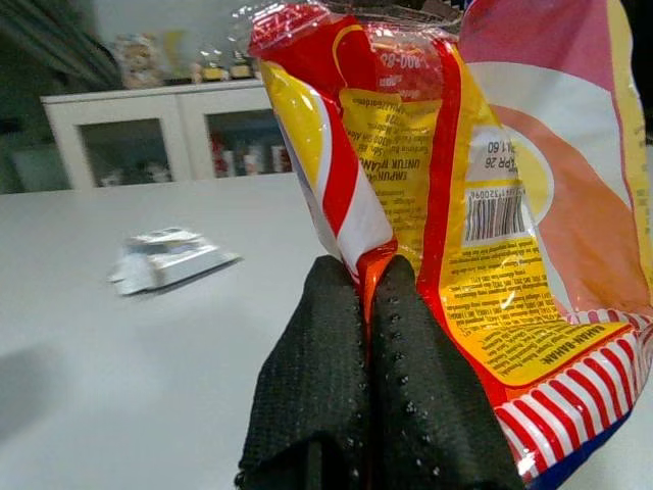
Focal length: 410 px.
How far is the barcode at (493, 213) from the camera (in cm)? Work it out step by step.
Physical size: about 1.3 cm
Opposite edges: (493, 198), (495, 237)
Apparent size = sqrt((495 - 493)^2 + (237 - 198)^2) = 39 px
Distance = focal length * physical size / apparent size = 410 * 1.3 / 39 = 13.7 cm
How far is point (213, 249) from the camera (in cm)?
43.0
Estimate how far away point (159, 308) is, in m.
0.37
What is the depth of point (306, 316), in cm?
7.1
